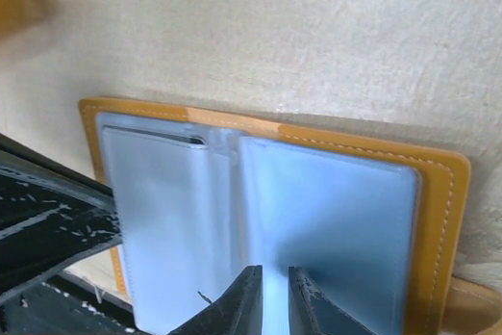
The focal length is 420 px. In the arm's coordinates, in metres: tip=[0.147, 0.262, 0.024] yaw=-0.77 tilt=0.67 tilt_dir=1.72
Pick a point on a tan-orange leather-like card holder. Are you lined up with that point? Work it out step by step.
Tan-orange leather-like card holder: pixel (450, 305)
Going straight down, the gripper lands at: (284, 270)
Error right in the picture ≈ 0.057 m
Error up in the picture ≈ 0.003 m
Picture right, in the arm's axes = (cos(yaw), sin(yaw)) = (cos(-0.77), sin(-0.77)) = (0.718, -0.696)
Picture up, in the arm's axes = (-sin(yaw), cos(yaw)) = (0.696, 0.718)
Move = error right · picture right + error up · picture up = 0.057 · (0.718, -0.696) + 0.003 · (0.696, 0.718) = (0.043, -0.038) m
Target = tip + move = (0.147, 0.262) + (0.043, -0.038) = (0.190, 0.224) m
Distance to move = √(0.043² + (-0.038)²) = 0.057 m
Lined up (within 0.02 m)? 0.057 ≥ 0.02, so no
